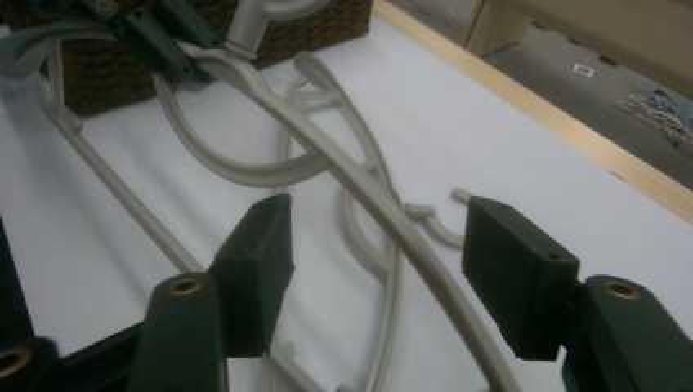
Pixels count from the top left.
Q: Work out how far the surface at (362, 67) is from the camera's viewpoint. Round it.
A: 44 cm.
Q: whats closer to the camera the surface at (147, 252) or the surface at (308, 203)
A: The surface at (147, 252).
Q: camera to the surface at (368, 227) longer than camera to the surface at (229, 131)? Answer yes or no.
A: No.
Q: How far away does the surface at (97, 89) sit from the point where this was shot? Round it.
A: 32 cm.
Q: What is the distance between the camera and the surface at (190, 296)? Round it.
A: 6 cm.
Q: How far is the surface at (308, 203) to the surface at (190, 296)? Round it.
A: 24 cm.
